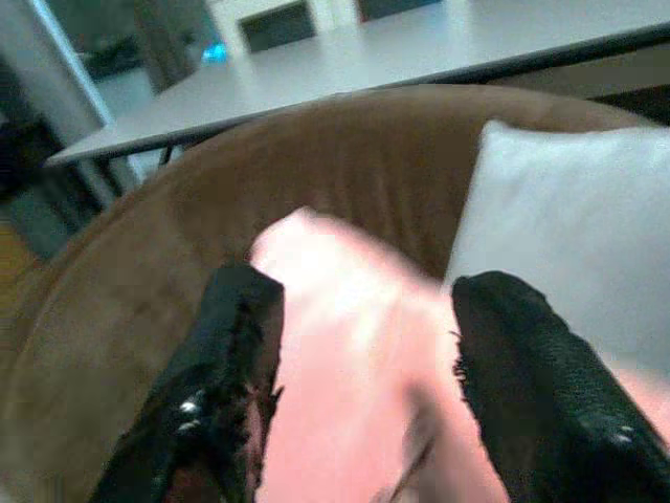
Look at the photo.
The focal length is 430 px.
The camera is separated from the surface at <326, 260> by 0.275 m.
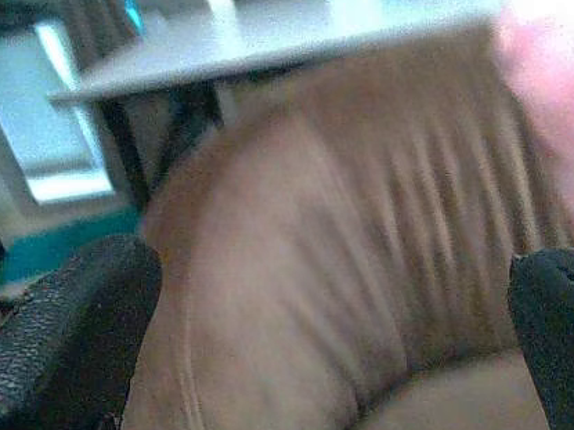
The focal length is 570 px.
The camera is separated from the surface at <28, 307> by 0.072 m.
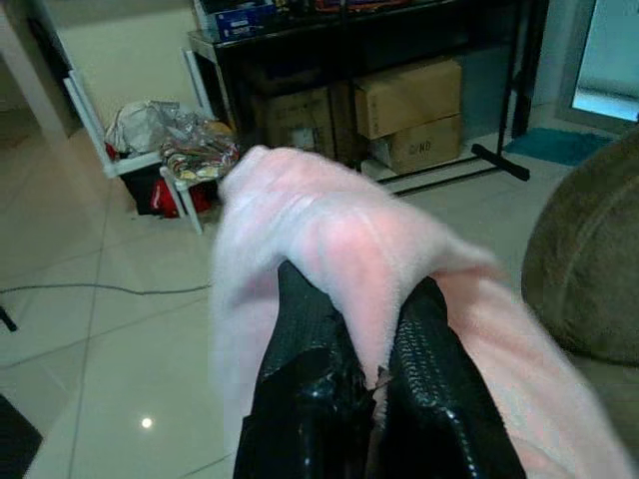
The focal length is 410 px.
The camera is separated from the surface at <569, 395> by 0.104 m.
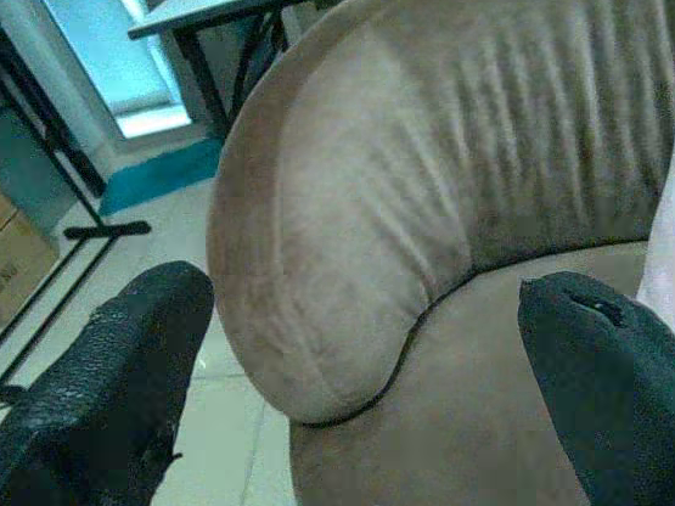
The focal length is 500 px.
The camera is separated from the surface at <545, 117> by 0.575 m.
